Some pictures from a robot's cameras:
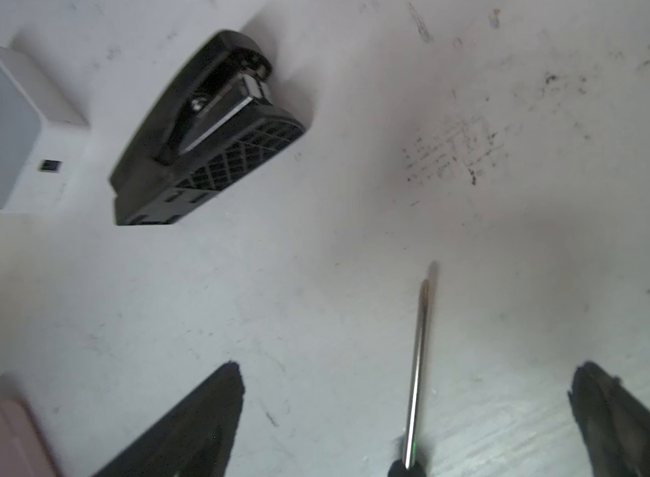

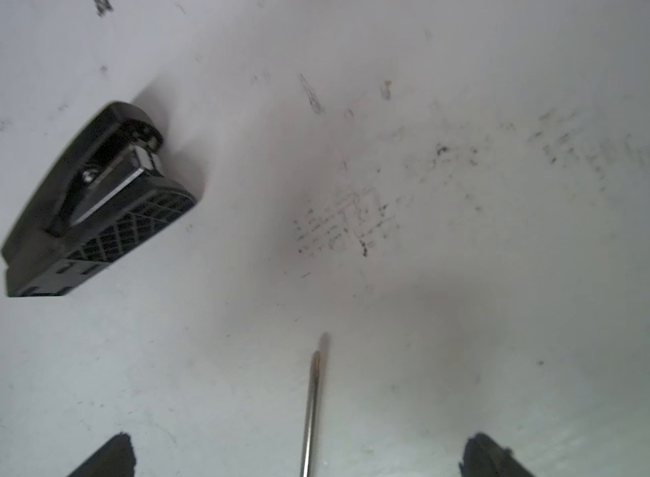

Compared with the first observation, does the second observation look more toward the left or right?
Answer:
right
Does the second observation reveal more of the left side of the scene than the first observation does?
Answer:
no
